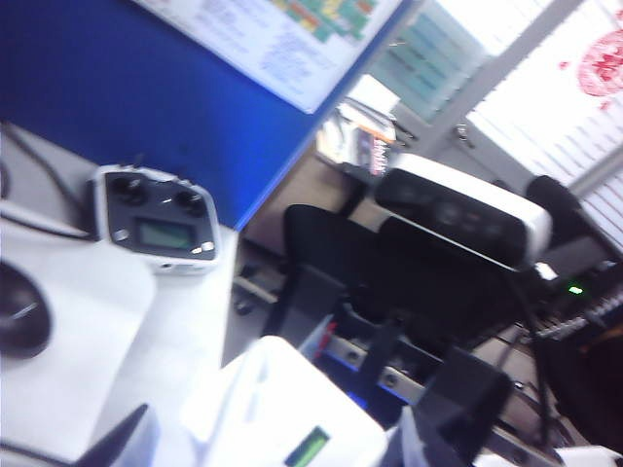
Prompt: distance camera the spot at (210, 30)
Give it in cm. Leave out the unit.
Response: 53.2

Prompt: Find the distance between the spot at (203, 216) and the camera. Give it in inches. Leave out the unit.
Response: 25.2

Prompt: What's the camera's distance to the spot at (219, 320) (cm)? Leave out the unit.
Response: 59.3

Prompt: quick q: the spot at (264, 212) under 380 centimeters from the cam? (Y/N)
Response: Y.

